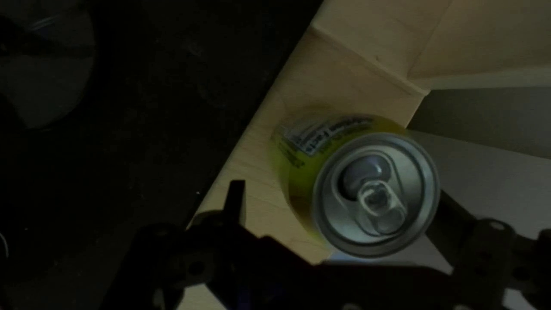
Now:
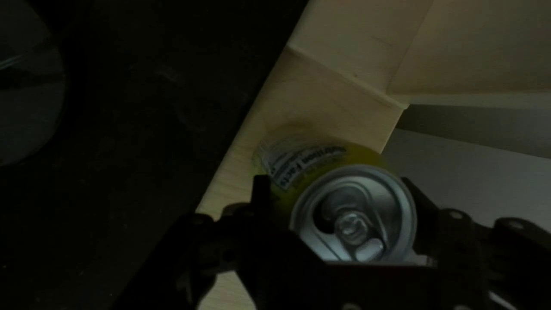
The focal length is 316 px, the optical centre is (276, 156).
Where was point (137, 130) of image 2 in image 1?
[159, 103]
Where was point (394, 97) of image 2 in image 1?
[415, 82]
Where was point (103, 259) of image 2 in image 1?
[120, 229]
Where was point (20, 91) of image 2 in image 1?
[50, 57]
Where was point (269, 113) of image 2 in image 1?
[289, 93]
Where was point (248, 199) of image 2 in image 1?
[263, 179]
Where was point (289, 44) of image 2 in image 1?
[313, 24]
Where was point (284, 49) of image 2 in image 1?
[308, 28]
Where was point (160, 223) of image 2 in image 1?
[177, 196]
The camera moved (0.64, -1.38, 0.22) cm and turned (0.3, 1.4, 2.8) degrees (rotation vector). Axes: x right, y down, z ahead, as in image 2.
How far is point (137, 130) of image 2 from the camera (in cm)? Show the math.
Match in image 1: (159, 103)
Lens distortion: small
With the camera's turn undone = (159, 103) rotated by (-0.3, -1.4, -2.8) degrees = (148, 110)
Parallax in y = 110 - 130 = -20 px
Pixels from centre = 110 - 156 = -46 px
Depth = (focal length * move down - pixels from centre * move ahead) / parallax = (316 * (-1.38) - (-46) * 0.22) / (-20) = (-436.08 - (-10.12)) / (-20) = -425.96 / (-20) = 21.3 cm
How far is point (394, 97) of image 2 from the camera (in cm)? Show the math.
Match in image 1: (415, 82)
Lens distortion: small
With the camera's turn undone = (415, 82) rotated by (-0.3, -1.4, -2.8) degrees = (402, 78)
Parallax in y = 78 - 97 = -19 px
Pixels from centre = 78 - 156 = -78 px
Depth = (focal length * move down - pixels from centre * move ahead) / parallax = (316 * (-1.38) - (-78) * 0.22) / (-19) = (-436.08 - (-17.16)) / (-19) = -418.92 / (-19) = 22.0 cm
